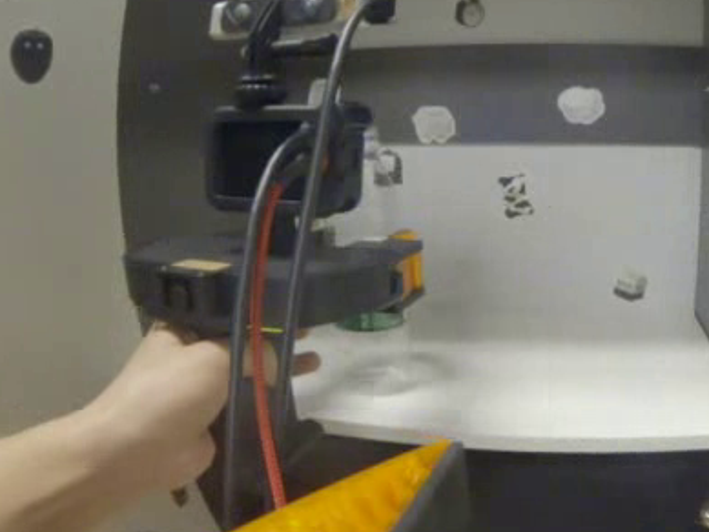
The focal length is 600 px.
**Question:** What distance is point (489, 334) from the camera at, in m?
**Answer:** Around 0.59 m.

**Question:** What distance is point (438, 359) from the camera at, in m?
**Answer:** Around 0.54 m.

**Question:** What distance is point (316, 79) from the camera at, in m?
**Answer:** Around 0.65 m.

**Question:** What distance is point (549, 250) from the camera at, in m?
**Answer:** Around 0.61 m.

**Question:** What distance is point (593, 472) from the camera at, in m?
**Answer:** Around 0.63 m.

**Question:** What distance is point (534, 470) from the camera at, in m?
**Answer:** Around 0.65 m.

